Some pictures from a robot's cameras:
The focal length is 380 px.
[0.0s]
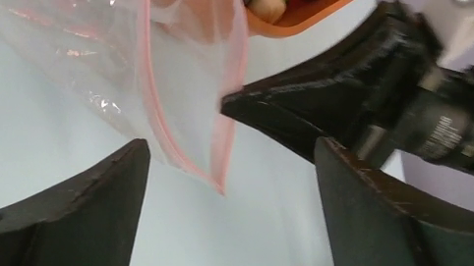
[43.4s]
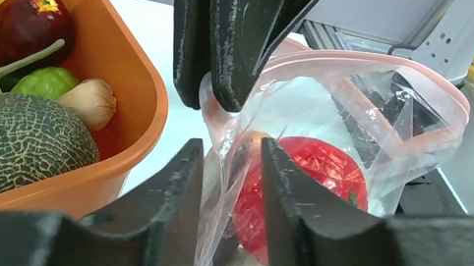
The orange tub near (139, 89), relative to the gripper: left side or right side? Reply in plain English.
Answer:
Left, I think.
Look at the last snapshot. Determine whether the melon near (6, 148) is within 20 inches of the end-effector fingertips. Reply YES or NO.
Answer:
YES.
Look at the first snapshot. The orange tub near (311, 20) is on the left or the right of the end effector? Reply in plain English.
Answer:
The orange tub near (311, 20)? right.
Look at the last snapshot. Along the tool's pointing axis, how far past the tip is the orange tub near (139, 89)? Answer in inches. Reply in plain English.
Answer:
4.7 inches forward.
